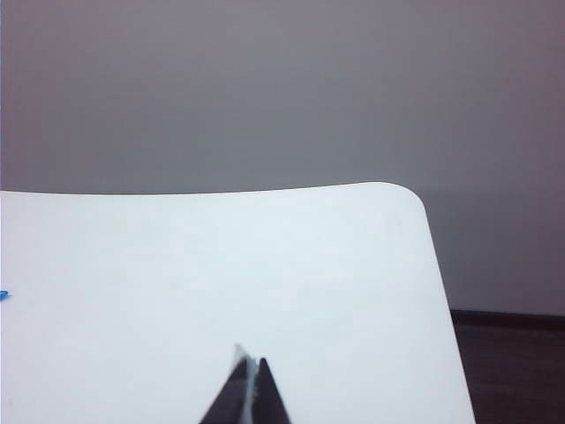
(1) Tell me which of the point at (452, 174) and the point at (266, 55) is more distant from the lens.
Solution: point at (452, 174)
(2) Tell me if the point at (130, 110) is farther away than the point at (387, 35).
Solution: Yes.
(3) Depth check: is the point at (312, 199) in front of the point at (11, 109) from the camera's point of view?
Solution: Yes.
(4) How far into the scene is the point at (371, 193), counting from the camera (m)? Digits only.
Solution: 0.469
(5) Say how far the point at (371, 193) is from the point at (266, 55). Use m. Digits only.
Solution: 0.357
